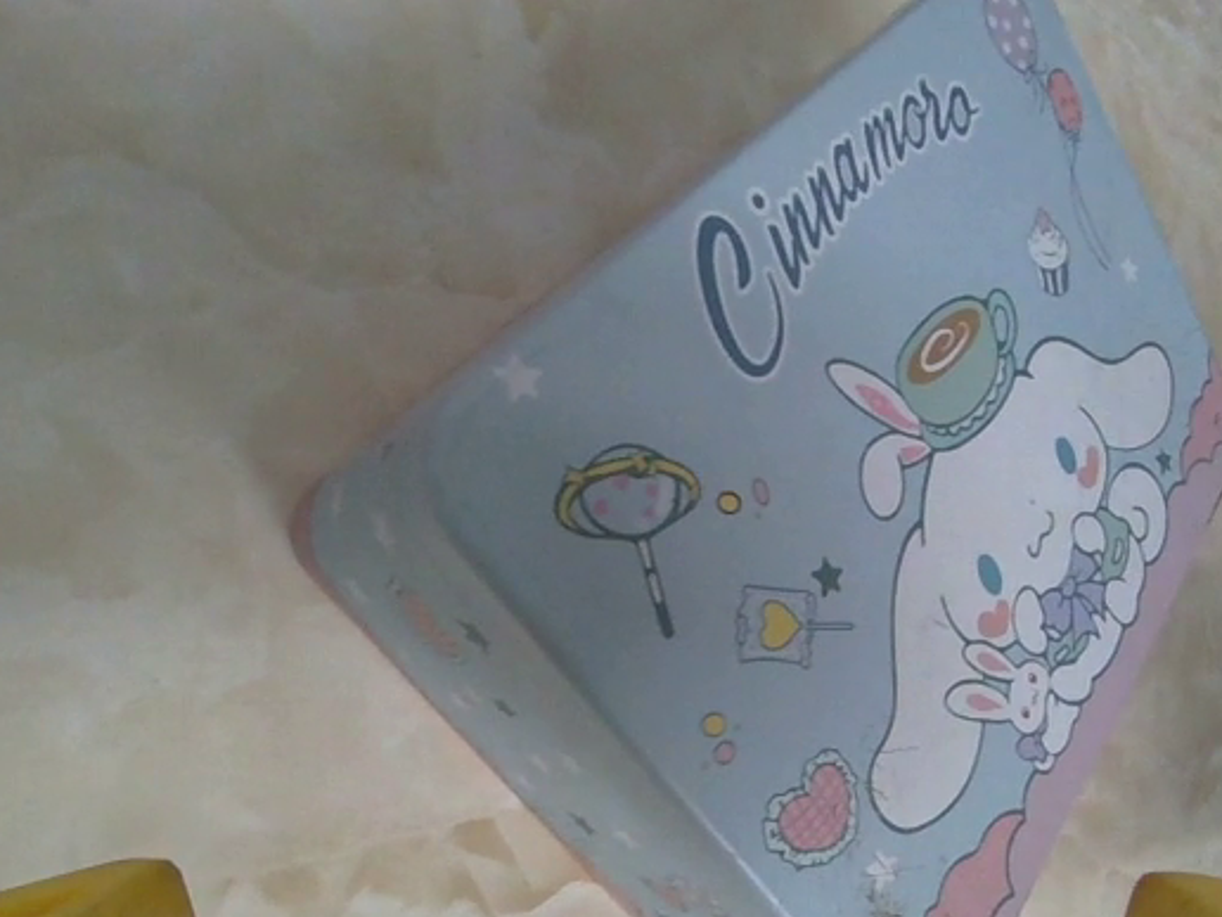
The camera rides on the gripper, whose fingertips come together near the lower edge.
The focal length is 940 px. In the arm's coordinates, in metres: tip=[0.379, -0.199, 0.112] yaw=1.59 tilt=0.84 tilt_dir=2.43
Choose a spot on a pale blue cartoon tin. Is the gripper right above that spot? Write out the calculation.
Pale blue cartoon tin: pixel (856, 543)
Going straight down, the gripper lands at: (345, 814)
Error right in the image: about 0.052 m
Error up in the image: about 0.046 m
Image right, in the arm's axes = (cos(yaw), sin(yaw)) = (cos(1.59), sin(1.59)) = (-0.019, 1.000)
Image up, in the arm's axes = (-sin(yaw), cos(yaw)) = (-1.000, -0.019)
Move = error right * image right + error up * image up = 0.052 * (-0.019, 1.000) + 0.046 * (-1.000, -0.019) = (-0.047, 0.051) m
New position = tip + move = (0.379, -0.199) + (-0.047, 0.051) = (0.332, -0.148) m
Length of the move = sqrt((-0.047)^2 + 0.051^2) = 0.069 m
Lined up (within 0.02 m)? 0.069 >= 0.02, so no
